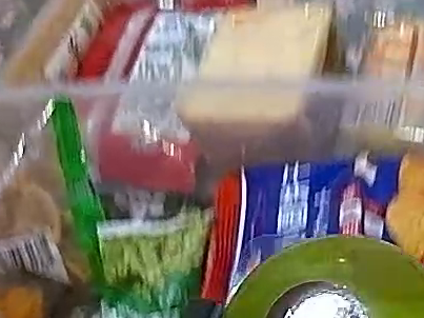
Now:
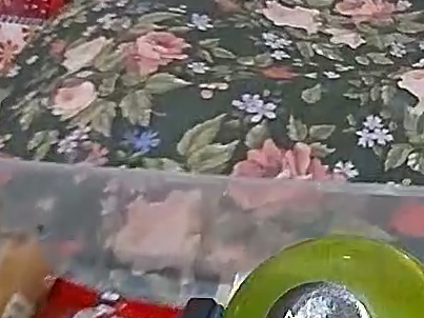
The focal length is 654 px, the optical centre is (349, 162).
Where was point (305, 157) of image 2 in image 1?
out of view
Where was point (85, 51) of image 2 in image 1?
out of view
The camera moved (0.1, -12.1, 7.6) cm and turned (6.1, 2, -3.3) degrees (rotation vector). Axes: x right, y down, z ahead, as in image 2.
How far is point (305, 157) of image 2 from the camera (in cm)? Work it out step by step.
In image 1: out of view, so can't triangulate
Depth by eye ≈ 37.3 cm
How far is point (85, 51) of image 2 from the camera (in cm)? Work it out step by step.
In image 1: out of view, so can't triangulate
Depth by eye ≈ 46.6 cm
